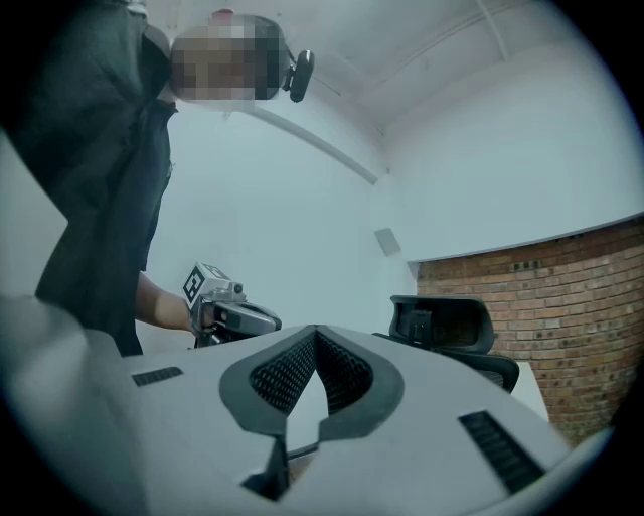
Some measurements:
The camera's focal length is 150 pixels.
Quick one: pixel x=415, y=232 nearer the lens than pixel x=454, y=284?
A) No B) Yes
=> A
Is the distance from the camera to pixel x=352, y=181 smaller than the distance from the camera to pixel x=297, y=129?
A) No B) Yes
=> A
Find the depth of pixel x=263, y=152.
A) 67.7 cm B) 135.5 cm
=> A
how far is pixel x=352, y=181 from pixel x=417, y=267 in real life
A) 52.9 cm B) 19.4 cm C) 32.1 cm D) 87.2 cm
=> D
What's the z-distance of pixel x=341, y=169 from the camera?
A) 154.9 cm B) 97.5 cm C) 61.4 cm
=> B
Report the depth value at pixel x=417, y=267.
A) 75.1 cm B) 116.0 cm
=> B
how far apart pixel x=454, y=284 and pixel x=415, y=232
A) 49.4 cm B) 106.4 cm
=> A
